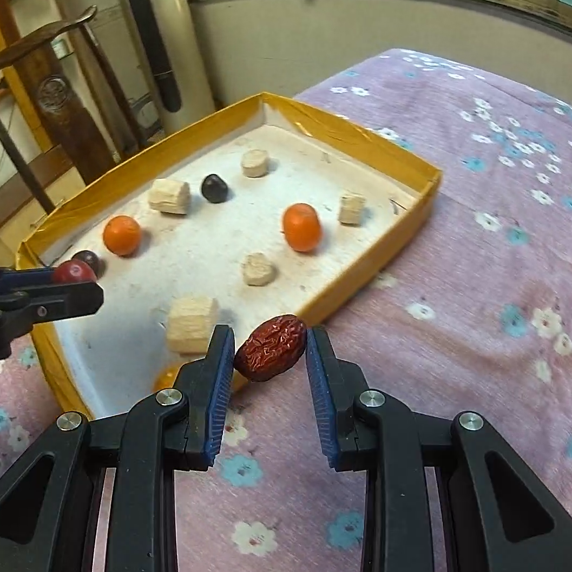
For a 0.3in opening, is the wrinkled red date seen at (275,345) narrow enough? No.
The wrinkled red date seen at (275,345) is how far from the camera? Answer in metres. 0.115m.
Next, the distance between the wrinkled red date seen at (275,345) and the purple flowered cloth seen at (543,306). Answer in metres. 0.211m.
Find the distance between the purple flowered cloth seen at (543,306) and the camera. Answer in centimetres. 17.9cm.
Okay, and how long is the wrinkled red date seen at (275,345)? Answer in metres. 0.029m.
